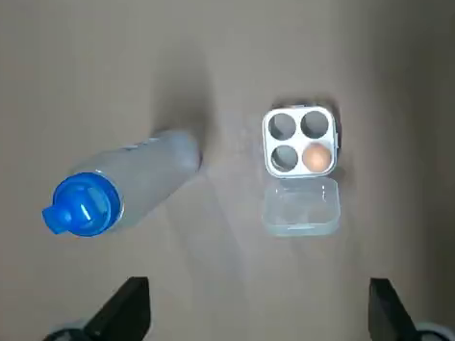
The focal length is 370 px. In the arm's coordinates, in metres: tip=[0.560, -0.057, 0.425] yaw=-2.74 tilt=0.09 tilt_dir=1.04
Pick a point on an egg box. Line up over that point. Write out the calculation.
Egg box: at (301, 141)
Spot straight below the gripper: (301, 147)
Offset right in the image ≈ 0.001 m
Offset up in the image ≈ 0.009 m
Image right, in the arm's axes = (cos(yaw), sin(yaw)) = (cos(-2.74), sin(-2.74)) = (-0.920, -0.391)
Image up, in the arm's axes = (-sin(yaw), cos(yaw)) = (0.391, -0.920)
Move = offset right × image right + offset up × image up = 0.001 × (-0.920, -0.391) + 0.009 × (0.391, -0.920) = (0.003, -0.009) m
Target = tip + move = (0.560, -0.057) + (0.003, -0.009) = (0.563, -0.066) m
Distance to move = √(0.003² + (-0.009)²) = 0.009 m
Lined up before the move (within 0.02 m)? 0.009 < 0.02, so yes
